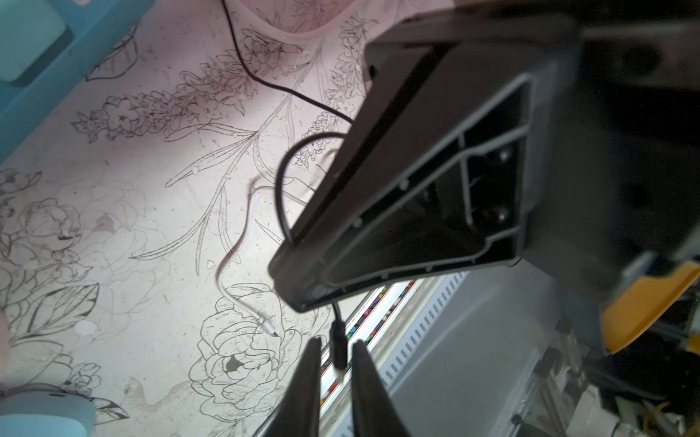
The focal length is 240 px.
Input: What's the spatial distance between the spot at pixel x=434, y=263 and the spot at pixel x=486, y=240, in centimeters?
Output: 1.7 cm
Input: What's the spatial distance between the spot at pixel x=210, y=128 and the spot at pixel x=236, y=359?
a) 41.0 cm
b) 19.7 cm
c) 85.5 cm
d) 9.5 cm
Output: b)
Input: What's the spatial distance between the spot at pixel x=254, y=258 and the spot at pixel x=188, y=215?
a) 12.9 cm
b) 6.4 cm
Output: b)
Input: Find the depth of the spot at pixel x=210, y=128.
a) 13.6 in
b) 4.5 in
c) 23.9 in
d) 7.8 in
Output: d)
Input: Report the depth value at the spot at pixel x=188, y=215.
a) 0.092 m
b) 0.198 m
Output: b)
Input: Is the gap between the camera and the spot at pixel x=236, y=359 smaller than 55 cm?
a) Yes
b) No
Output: a)
